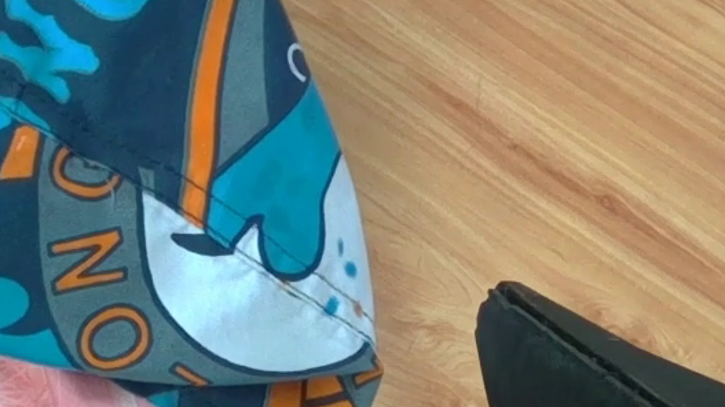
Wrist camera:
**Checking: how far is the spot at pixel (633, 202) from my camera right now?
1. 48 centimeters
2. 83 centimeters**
1

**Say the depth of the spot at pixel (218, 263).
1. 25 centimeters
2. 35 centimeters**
1

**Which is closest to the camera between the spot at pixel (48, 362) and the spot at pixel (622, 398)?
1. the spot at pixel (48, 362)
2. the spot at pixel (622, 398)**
2

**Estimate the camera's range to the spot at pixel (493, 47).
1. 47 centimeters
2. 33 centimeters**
1

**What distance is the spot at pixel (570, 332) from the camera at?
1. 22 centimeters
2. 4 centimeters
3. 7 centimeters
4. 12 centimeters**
4

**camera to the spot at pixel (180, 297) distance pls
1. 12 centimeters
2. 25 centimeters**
2

